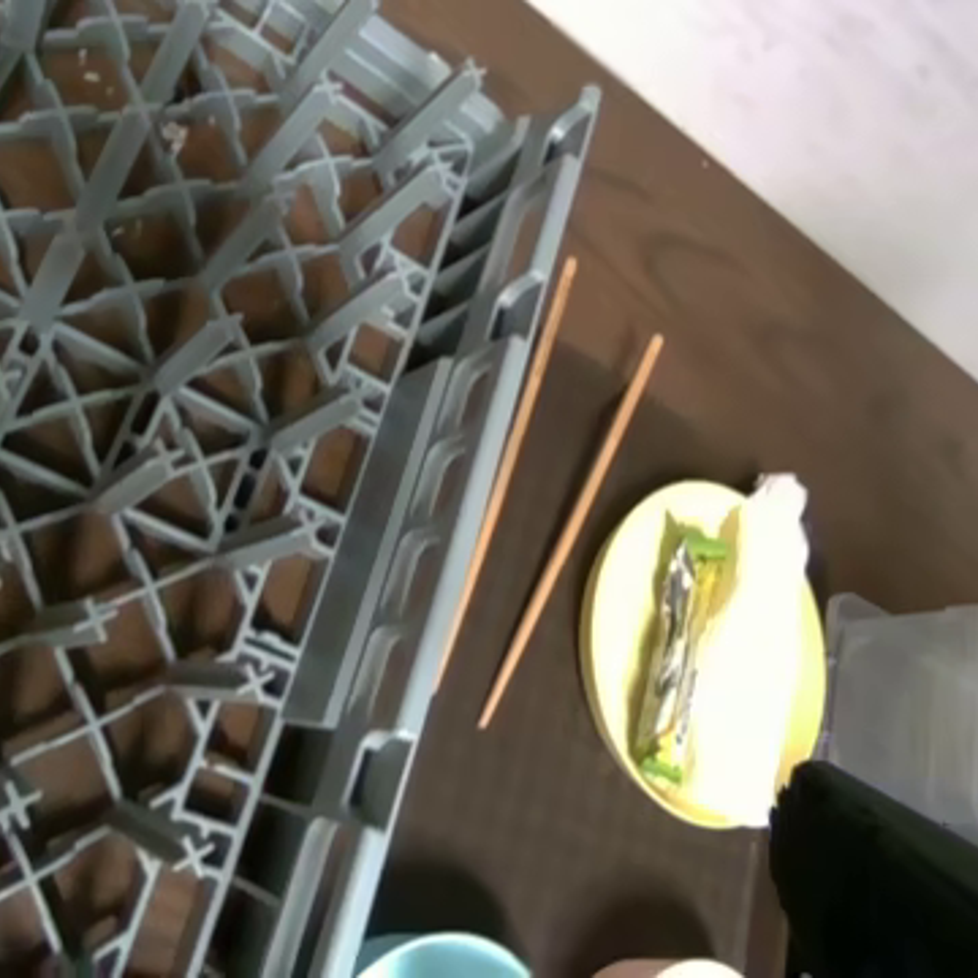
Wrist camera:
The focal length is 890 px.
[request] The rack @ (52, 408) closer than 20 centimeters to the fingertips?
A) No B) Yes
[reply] A
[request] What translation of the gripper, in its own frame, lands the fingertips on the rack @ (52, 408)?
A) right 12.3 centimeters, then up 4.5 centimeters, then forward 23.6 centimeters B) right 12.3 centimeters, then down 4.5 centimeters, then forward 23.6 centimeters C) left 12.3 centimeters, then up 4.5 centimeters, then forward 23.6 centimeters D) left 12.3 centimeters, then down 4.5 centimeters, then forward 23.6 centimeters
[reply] D
